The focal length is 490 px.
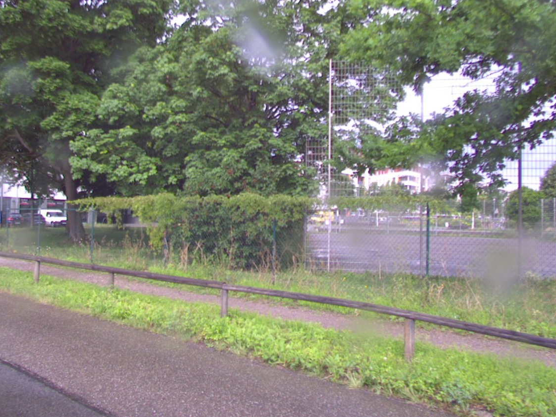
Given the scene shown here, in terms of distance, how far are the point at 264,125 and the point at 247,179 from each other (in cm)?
188

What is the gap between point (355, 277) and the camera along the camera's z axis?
13724 mm

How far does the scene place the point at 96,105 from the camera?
1654 centimetres

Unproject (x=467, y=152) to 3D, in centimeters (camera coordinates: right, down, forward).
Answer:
(386, -111, 1058)

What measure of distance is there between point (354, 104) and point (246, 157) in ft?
15.4

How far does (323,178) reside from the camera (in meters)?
17.7

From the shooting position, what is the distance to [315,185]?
1409 cm

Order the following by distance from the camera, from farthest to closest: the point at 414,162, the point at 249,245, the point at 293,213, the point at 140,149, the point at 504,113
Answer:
1. the point at 140,149
2. the point at 249,245
3. the point at 504,113
4. the point at 414,162
5. the point at 293,213

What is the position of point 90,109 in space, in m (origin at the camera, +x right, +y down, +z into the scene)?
(-6.42, -3.29, 16.30)

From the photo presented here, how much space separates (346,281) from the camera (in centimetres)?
1251

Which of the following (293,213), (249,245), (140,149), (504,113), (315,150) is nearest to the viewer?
(293,213)

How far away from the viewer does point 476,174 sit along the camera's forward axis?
1031 cm

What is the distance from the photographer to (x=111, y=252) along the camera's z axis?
18962 millimetres

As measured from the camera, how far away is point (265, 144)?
1464cm

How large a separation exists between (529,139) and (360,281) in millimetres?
5115

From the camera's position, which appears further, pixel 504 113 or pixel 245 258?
pixel 245 258

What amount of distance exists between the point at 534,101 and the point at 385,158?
2956 mm

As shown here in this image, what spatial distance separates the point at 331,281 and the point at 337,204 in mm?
4411

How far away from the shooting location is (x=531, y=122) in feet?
33.6

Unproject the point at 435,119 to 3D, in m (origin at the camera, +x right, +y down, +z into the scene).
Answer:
(3.10, -1.73, 10.13)

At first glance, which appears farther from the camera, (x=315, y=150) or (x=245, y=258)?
(x=315, y=150)

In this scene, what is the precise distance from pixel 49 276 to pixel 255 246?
21.9 ft

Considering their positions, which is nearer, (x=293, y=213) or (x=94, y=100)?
(x=293, y=213)
